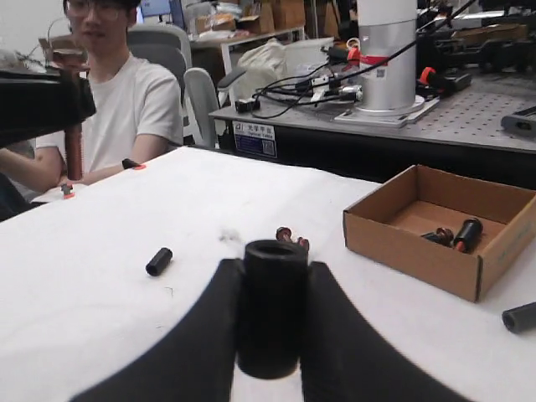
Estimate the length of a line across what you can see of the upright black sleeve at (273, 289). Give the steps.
Actual span ≈ 3.6 cm
Edge pixels: (265, 378), (278, 241)
Apparent span = √((278 − 265)² + (378 − 241)²) = 138 px
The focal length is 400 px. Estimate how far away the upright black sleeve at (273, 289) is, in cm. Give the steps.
Distance from the camera = focal length × actual span ÷ apparent span = 400 × 3.6 ÷ 138 = 10.4 cm
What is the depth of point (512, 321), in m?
0.34
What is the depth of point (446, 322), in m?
0.36
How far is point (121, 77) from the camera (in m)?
1.08
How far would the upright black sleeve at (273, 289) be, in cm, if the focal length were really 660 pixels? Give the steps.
Distance from the camera = focal length × actual span ÷ apparent span = 660 × 3.6 ÷ 138 = 17.2 cm
